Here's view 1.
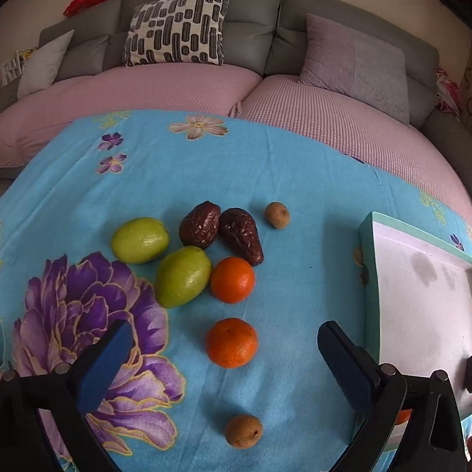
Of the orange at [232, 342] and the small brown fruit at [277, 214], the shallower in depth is the orange.
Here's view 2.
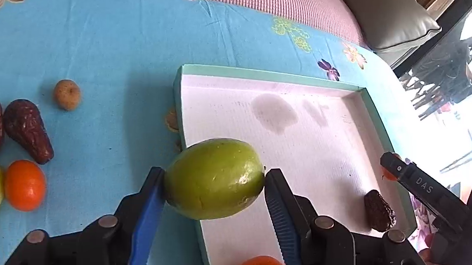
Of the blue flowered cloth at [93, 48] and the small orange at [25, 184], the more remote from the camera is the blue flowered cloth.
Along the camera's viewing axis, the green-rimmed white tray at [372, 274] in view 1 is 6.6 in out.
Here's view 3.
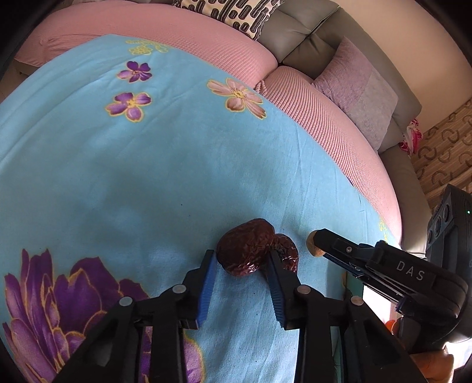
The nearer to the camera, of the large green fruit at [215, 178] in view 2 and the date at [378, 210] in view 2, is the large green fruit.
